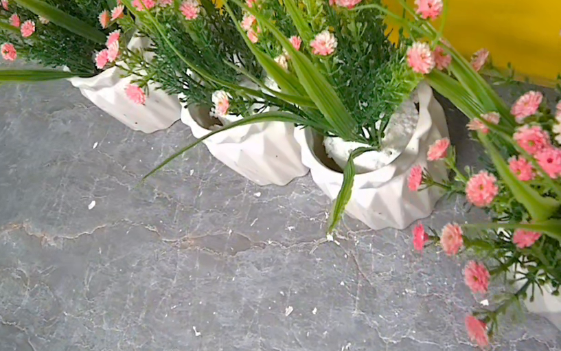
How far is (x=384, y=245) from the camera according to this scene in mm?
314

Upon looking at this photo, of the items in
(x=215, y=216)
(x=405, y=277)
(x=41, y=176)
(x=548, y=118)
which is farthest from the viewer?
(x=41, y=176)

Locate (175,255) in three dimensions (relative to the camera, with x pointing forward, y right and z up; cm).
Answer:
(39.0, -8.2, -5.9)

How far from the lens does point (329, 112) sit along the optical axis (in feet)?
0.675

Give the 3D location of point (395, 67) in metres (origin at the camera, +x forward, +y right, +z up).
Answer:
(0.184, 0.048, 0.042)

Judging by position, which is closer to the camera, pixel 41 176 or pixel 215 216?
pixel 215 216

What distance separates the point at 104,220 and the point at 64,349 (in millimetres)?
101

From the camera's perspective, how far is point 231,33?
0.835 ft

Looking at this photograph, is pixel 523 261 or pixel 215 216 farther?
pixel 215 216

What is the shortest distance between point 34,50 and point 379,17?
25.4 centimetres

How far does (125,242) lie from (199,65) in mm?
216

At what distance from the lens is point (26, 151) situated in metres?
0.520

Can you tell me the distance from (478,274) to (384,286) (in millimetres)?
155

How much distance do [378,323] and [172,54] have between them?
199 millimetres

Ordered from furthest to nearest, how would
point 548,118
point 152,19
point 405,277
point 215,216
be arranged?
point 215,216 > point 405,277 > point 152,19 > point 548,118

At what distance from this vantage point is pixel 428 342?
0.283m

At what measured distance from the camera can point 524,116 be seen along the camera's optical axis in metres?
0.153

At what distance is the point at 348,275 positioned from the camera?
0.319m

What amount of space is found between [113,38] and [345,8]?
0.447 ft

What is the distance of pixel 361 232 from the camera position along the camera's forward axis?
0.325m

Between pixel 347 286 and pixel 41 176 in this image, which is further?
pixel 41 176

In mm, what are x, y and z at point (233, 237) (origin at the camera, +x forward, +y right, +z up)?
(371, -35, -43)

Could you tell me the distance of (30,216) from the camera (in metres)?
0.482
